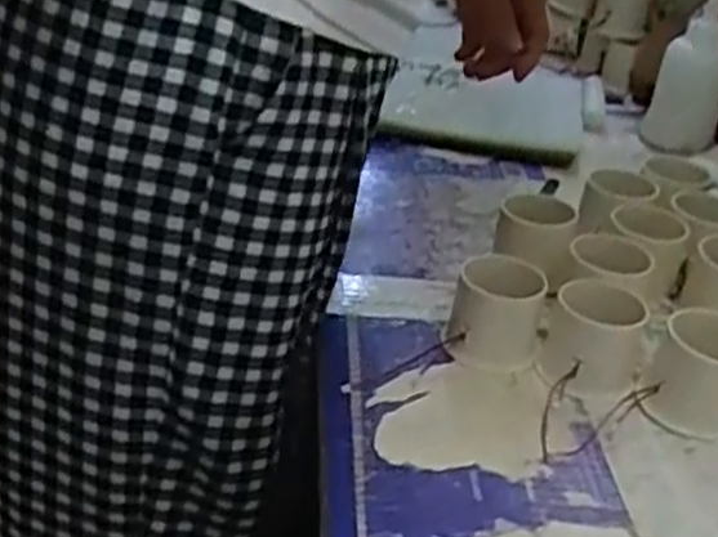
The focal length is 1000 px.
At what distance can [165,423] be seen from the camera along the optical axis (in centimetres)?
58.2

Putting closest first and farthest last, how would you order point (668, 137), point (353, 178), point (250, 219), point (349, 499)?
point (349, 499) < point (250, 219) < point (353, 178) < point (668, 137)

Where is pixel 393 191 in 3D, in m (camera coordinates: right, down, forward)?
(0.027, -0.060, 0.772)

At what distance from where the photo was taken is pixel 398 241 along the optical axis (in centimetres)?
71.2

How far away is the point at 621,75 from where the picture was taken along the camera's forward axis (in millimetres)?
1017

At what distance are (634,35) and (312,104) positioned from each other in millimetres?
585

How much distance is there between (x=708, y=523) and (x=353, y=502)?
17.3 cm

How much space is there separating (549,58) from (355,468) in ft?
2.106

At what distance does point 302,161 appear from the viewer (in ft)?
1.784

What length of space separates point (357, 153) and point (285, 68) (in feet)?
0.290

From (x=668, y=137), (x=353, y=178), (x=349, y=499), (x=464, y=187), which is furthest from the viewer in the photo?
(x=668, y=137)

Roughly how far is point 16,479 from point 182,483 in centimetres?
11.0

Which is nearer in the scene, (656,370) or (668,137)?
(656,370)

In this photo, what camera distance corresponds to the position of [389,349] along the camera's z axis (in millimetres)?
593

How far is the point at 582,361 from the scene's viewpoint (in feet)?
1.879

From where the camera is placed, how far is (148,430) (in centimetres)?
58.5

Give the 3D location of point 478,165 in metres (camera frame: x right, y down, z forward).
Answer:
(0.100, -0.086, 0.839)

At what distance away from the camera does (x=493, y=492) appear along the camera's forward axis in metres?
0.505

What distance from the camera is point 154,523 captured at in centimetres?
62.1

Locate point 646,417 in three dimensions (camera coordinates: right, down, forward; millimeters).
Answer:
(158, 82, 563)

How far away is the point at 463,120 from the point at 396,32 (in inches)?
15.85

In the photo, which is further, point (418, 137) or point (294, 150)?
point (418, 137)

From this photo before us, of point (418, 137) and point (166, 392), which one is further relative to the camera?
point (418, 137)
